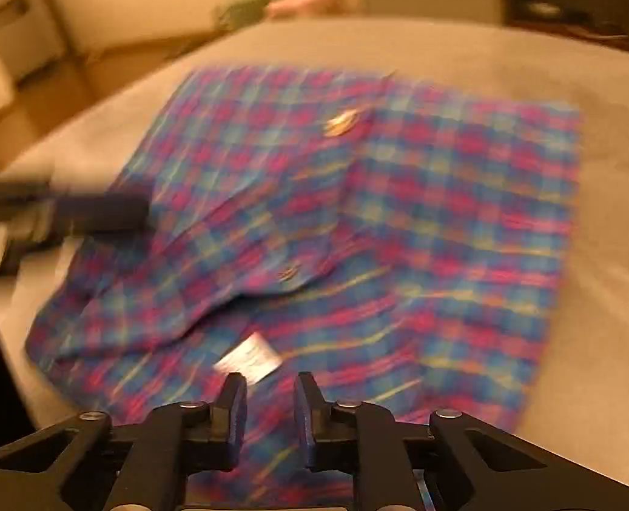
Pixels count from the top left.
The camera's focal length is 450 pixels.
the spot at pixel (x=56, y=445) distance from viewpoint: 0.069 meters
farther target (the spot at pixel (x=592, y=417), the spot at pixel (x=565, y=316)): the spot at pixel (x=565, y=316)
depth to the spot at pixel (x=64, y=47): 4.145 meters
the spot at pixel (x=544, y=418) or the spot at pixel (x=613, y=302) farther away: the spot at pixel (x=613, y=302)
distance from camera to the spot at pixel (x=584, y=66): 0.456 meters
